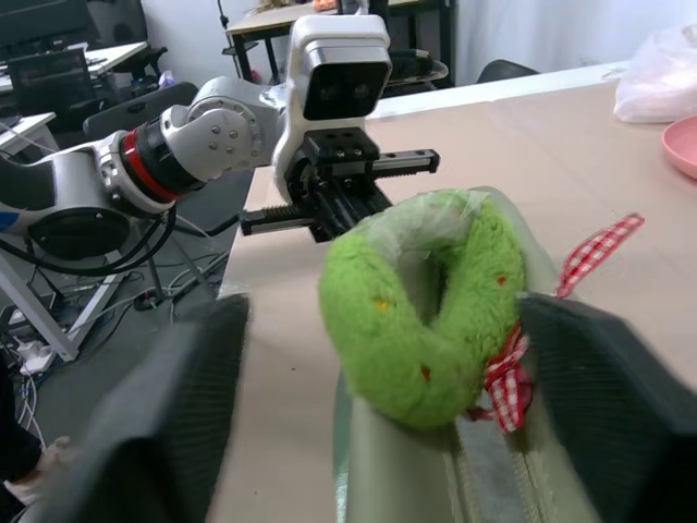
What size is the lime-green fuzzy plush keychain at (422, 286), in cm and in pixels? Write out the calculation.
Real span ≈ 6.3 cm
Edges: (392, 207), (469, 406)
Apparent span = √((469 - 392)² + (406 - 207)²) = 213 px
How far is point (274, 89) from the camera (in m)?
0.309
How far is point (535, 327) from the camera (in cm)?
9.3
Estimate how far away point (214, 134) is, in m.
0.292
